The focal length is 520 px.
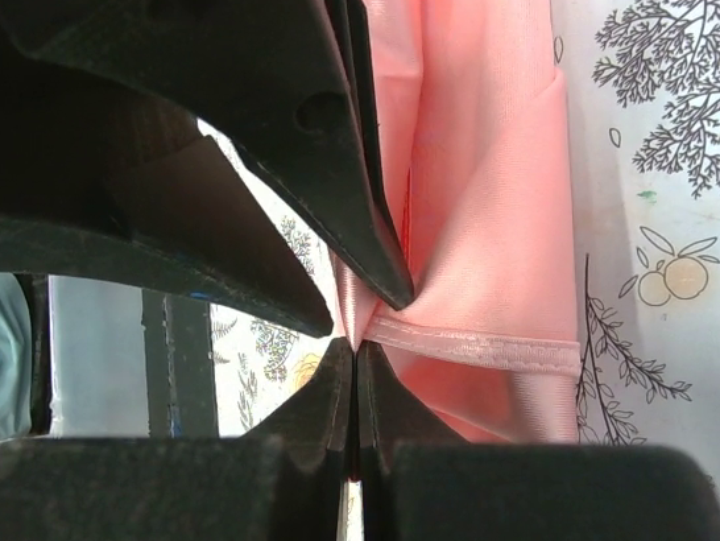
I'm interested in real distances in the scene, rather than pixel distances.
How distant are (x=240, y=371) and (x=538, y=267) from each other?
0.214m

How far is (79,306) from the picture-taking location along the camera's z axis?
0.611m

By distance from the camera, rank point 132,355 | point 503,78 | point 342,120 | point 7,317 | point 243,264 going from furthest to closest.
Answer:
point 7,317 > point 132,355 > point 503,78 > point 243,264 > point 342,120

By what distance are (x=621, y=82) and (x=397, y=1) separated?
0.216ft

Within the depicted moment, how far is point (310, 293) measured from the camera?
0.145m

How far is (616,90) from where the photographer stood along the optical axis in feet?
0.452

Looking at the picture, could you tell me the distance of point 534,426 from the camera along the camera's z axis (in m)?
0.129

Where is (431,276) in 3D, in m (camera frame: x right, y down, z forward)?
(0.019, 0.002, 0.140)

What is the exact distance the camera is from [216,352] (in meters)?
0.323

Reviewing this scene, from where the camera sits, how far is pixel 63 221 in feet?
0.250

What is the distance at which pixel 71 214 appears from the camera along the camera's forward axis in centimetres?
7.8

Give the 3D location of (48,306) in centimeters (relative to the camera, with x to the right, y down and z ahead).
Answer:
(-50.7, 5.9, 83.6)

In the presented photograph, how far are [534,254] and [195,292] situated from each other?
0.263 feet

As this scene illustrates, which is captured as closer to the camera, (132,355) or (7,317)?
(132,355)

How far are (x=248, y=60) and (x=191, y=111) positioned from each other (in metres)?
0.010

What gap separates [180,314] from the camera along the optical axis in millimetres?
369

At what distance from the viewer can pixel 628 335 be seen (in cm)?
13.5

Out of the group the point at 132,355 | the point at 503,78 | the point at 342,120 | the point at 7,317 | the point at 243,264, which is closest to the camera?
the point at 342,120

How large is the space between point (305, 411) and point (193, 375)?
285mm

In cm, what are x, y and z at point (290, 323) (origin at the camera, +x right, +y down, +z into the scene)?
(-1.8, 1.4, 13.3)

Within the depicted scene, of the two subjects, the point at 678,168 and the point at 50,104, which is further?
the point at 678,168

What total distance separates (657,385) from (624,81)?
8.0 centimetres

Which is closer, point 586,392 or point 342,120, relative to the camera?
point 342,120
